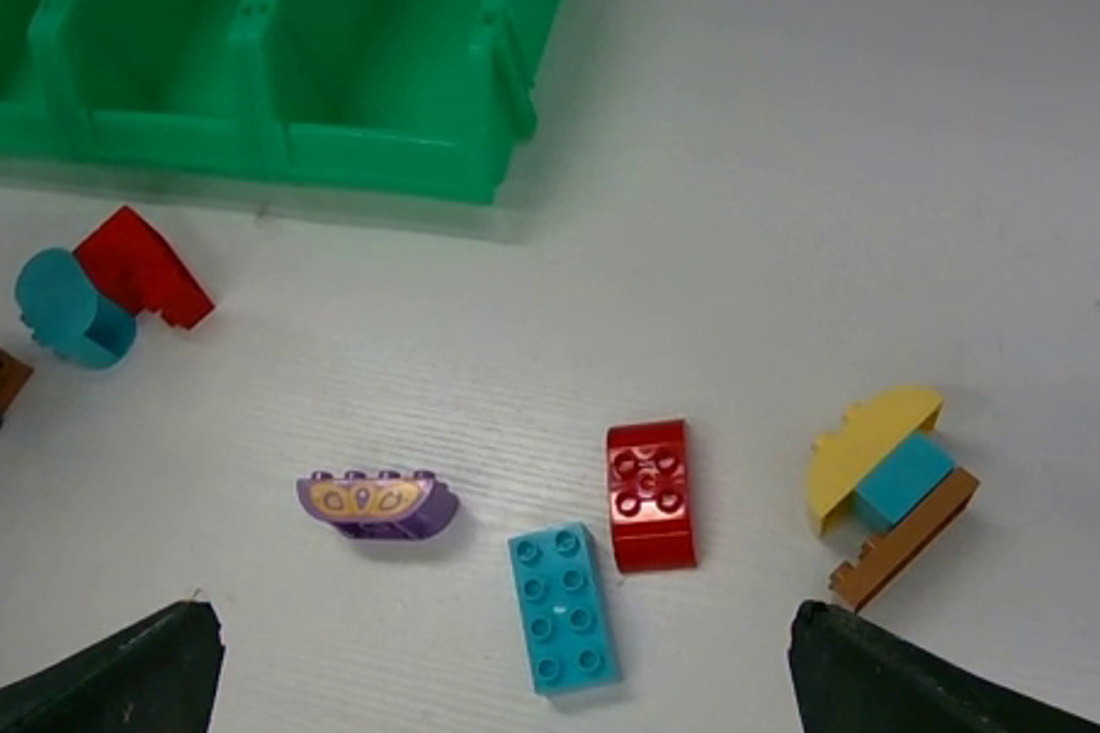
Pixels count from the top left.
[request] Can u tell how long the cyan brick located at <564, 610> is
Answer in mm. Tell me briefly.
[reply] Estimated 65 millimeters.
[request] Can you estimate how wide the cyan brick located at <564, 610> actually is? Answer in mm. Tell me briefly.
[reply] Probably around 33 millimeters.
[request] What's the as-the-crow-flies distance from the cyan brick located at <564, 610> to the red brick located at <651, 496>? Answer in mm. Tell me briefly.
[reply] roughly 56 millimeters
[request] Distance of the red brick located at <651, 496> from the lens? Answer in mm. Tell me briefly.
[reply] 376 millimeters or so.
